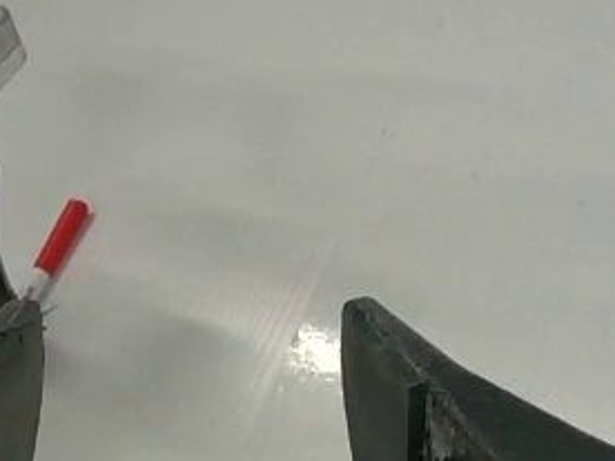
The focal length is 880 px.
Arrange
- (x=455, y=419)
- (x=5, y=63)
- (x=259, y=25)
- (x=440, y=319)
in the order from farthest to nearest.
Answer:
(x=259, y=25) > (x=440, y=319) > (x=5, y=63) > (x=455, y=419)

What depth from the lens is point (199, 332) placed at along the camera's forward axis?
40.0 centimetres

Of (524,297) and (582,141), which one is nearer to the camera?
(524,297)

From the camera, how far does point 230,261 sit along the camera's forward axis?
16.37 inches

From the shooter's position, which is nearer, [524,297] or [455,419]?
[455,419]

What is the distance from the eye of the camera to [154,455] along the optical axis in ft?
1.226

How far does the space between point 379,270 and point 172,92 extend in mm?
167

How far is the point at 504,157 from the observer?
410 millimetres

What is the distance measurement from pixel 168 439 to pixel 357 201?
139 millimetres

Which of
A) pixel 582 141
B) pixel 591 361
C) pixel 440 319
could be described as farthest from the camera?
pixel 582 141

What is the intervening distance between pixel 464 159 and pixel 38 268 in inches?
8.47

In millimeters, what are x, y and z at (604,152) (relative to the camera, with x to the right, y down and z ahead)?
(128, -34, 398)

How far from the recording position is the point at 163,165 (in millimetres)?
456

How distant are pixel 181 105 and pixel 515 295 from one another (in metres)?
0.208

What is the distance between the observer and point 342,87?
454 millimetres

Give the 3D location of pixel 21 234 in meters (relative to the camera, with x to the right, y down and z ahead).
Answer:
(-0.154, 0.002, 0.456)

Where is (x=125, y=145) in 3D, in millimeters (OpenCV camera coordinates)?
(-99, -46, 471)

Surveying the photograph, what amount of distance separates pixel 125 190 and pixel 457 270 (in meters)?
0.178

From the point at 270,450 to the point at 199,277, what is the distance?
9.4cm

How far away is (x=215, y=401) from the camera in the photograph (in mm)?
381

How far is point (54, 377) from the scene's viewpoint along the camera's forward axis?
1.332 ft

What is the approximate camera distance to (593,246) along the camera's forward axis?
377mm

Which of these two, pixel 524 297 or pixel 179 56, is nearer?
pixel 524 297
